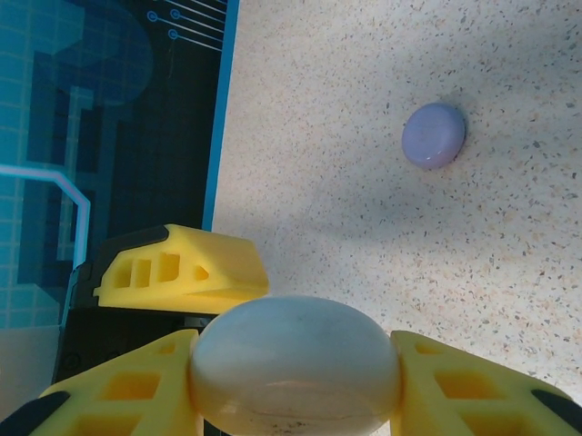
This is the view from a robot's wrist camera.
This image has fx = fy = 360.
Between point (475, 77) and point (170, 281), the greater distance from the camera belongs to point (475, 77).
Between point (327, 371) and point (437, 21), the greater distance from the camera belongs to point (437, 21).
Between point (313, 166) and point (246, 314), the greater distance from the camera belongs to point (313, 166).
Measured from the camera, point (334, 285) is 36.9cm away.
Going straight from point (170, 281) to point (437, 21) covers 29.8cm.
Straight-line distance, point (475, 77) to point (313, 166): 19.6cm.
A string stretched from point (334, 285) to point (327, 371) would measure 30.5cm.
